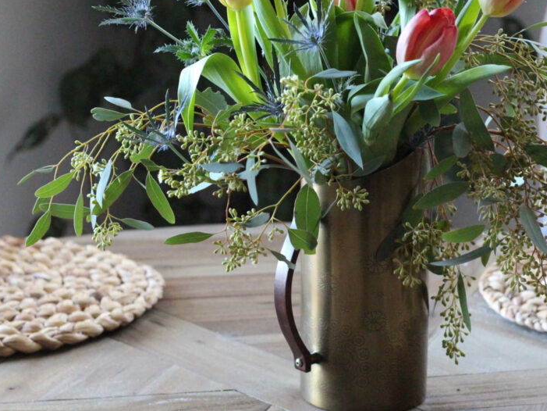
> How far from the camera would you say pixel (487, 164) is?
1.017 m
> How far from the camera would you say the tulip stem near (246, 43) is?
1.060 m
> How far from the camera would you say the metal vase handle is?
1.069 m
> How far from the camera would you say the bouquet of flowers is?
1.006 m
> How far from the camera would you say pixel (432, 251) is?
1.036 m
